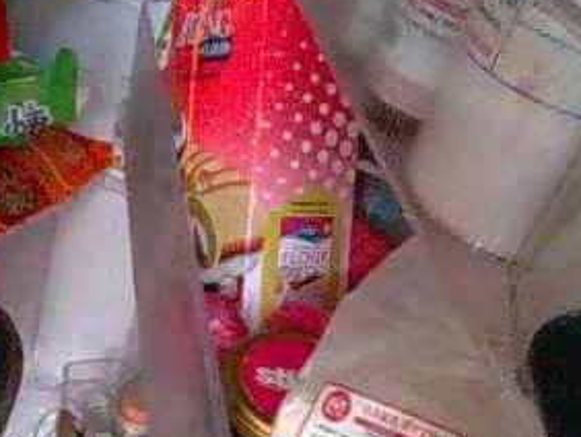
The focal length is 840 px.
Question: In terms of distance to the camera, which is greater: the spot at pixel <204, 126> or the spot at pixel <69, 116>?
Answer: My answer is the spot at pixel <69, 116>.

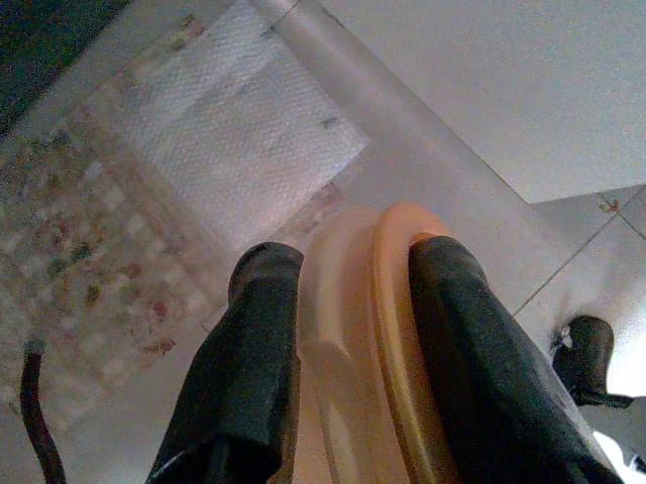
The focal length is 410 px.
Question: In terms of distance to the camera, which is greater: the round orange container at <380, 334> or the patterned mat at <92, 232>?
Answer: My answer is the patterned mat.

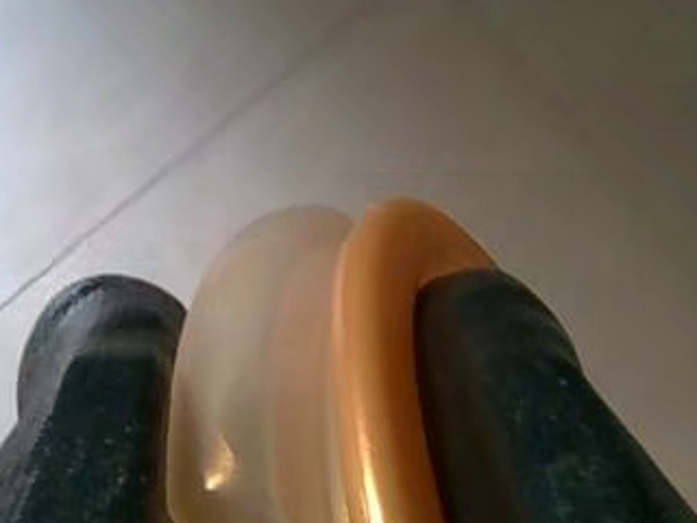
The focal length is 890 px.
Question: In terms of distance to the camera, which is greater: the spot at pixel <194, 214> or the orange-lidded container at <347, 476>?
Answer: My answer is the spot at pixel <194, 214>.

